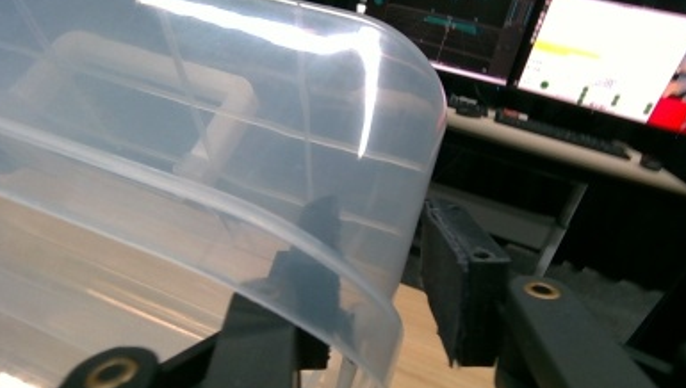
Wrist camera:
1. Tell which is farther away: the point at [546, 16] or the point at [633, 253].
The point at [633, 253]
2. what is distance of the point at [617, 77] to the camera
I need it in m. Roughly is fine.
1.4 m
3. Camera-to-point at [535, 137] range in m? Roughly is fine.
1.2 m
